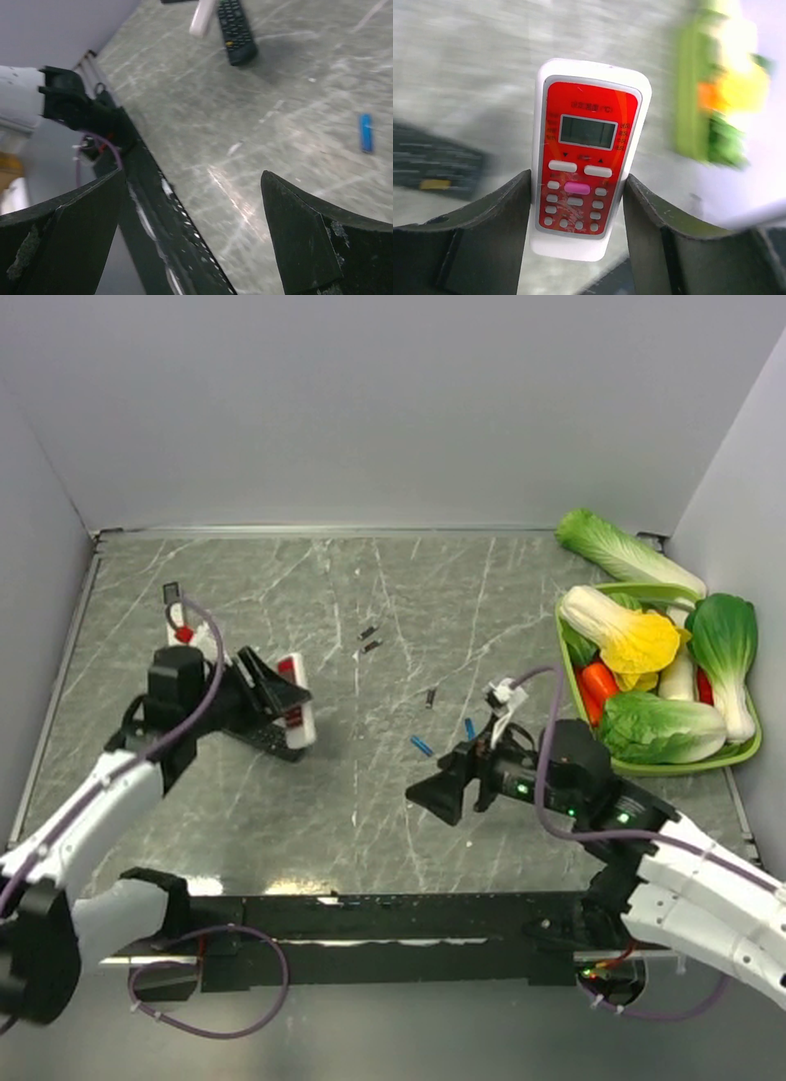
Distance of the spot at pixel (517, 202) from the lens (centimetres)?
That's 11.0 cm.
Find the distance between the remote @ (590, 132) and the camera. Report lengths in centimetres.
The remote @ (590, 132) sits about 11.7 cm away.
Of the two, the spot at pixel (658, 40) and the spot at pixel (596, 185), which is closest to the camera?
Pretty sure it's the spot at pixel (596, 185).
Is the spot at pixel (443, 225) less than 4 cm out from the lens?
no
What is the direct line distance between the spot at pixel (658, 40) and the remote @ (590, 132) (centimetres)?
49.7 cm or so.
